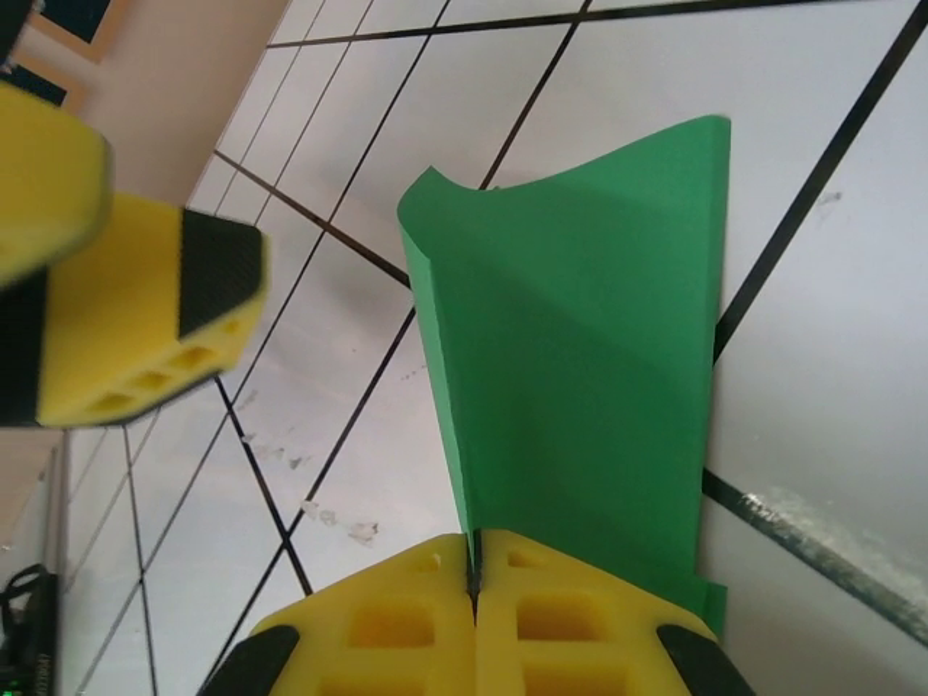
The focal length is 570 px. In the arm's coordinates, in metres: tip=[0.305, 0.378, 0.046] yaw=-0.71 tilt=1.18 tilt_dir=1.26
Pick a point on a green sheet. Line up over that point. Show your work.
Green sheet: at (566, 289)
Where the gripper would land: (593, 588)
Gap right in the picture ≈ 0.007 m, ignoring height (the point only appears left of the landing spot because of the viewpoint)
Gap up in the picture ≈ 0.068 m
Picture right, in the arm's axes = (cos(yaw), sin(yaw)) = (cos(-0.71), sin(-0.71)) = (0.758, -0.652)
Picture up, in the arm's axes = (-sin(yaw), cos(yaw)) = (0.652, 0.758)
Move = gap right × picture right + gap up × picture up = 0.007 × (0.758, -0.652) + 0.068 × (0.652, 0.758) = (0.050, 0.047) m
New position = tip + move = (0.305, 0.378) + (0.050, 0.047) = (0.355, 0.425) m
Length of the move = √(0.050² + 0.047²) = 0.069 m
Already lined up (within 0.02 m)? 0.069 ≥ 0.02, so no
